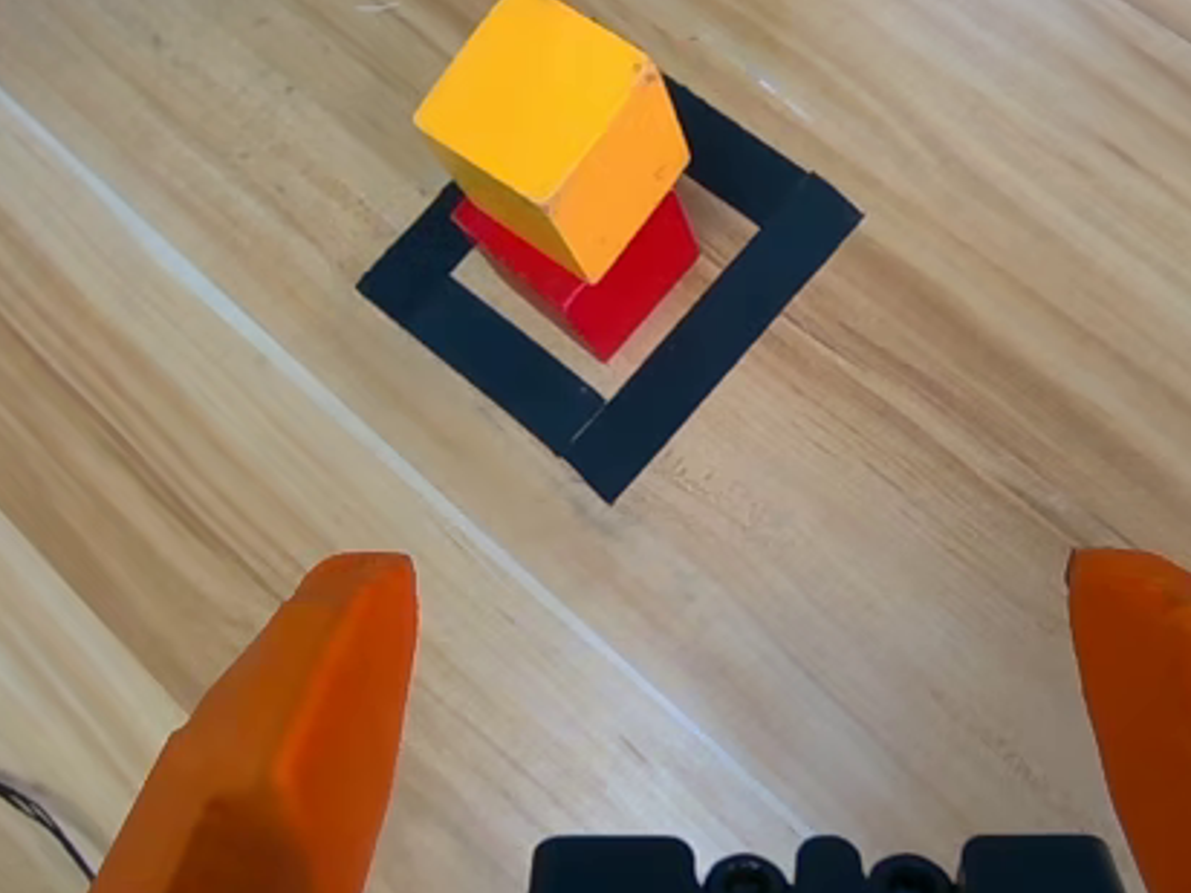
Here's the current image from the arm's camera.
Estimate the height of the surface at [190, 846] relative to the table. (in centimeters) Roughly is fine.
20 cm
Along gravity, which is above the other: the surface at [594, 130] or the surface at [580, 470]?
the surface at [594, 130]
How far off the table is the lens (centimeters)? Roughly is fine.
28 cm
